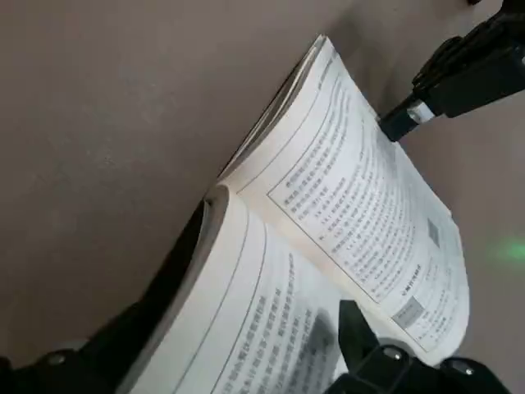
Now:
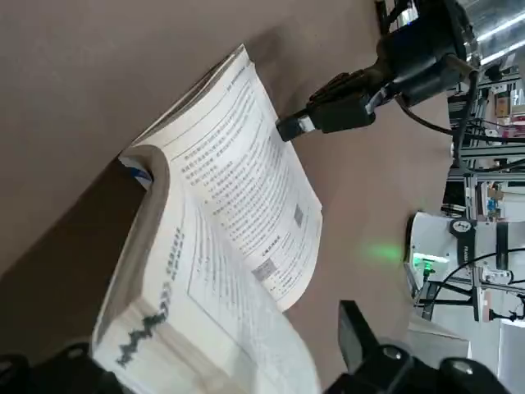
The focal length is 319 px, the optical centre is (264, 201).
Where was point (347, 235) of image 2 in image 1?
[486, 245]
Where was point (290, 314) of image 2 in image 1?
hidden
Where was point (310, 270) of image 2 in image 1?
[465, 303]
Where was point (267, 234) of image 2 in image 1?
[405, 265]
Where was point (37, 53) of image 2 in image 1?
[92, 92]
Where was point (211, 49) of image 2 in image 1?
[286, 49]
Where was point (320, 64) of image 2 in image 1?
[408, 43]
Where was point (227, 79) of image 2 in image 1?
[315, 75]
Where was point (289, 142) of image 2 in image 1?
[397, 142]
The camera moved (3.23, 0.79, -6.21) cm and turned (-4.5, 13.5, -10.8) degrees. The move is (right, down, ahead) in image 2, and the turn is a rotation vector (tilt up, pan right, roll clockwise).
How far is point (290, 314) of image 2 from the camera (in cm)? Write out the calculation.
In image 1: hidden, so can't triangulate
Estimated depth ≈ 39.6 cm
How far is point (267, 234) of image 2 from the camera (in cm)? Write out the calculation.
In image 1: (405, 265)
Lens distortion: small
Corrected for the turn = (405, 265) rotated by (4.5, -13.5, 10.8) degrees = (311, 252)
Shift in x = 311 − 267 = 44 px
Pixels from centre = 311 − 264 = 47 px
Depth = (focal length × move right − pixels from centre × move ahead) ÷ shift = (319 × 3.23 − 47 × (-6.21)) ÷ 44 = (1030.37 − (-291.87)) ÷ 44 = 1322.24 ÷ 44 = 30.1 cm
